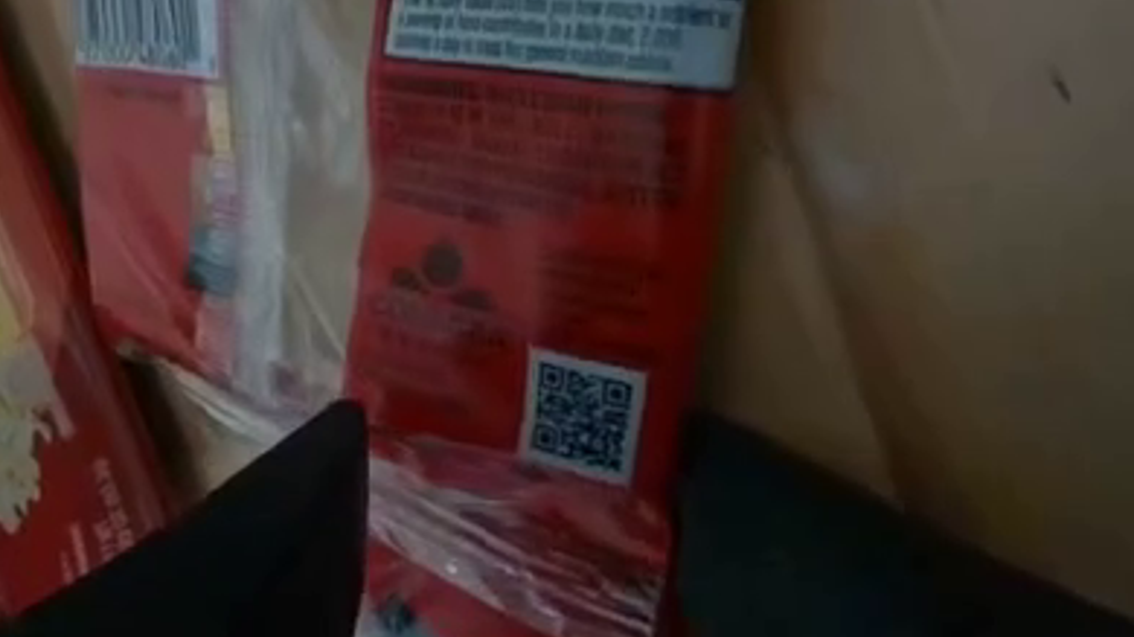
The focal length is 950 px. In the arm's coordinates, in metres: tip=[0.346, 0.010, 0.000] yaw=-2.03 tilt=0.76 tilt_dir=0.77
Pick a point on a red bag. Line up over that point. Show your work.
Red bag: at (556, 138)
Spot straight below the gripper: (532, 452)
Error right in the picture ~ 0.010 m
Error up in the picture ~ 0.035 m
Picture right, in the arm's axes = (cos(yaw), sin(yaw)) = (cos(-2.03), sin(-2.03)) = (-0.443, -0.896)
Picture up, in the arm's axes = (-sin(yaw), cos(yaw)) = (0.896, -0.443)
Move = error right * picture right + error up * picture up = 0.010 * (-0.443, -0.896) + 0.035 * (0.896, -0.443) = (0.027, -0.024) m
Goal = tip + move = (0.346, 0.010) + (0.027, -0.024) = (0.373, -0.014) m
Distance to move = sqrt(0.027**2 + (-0.024)**2) = 0.036 m
Lined up already (within 0.02 m)? 0.036 >= 0.02, so no
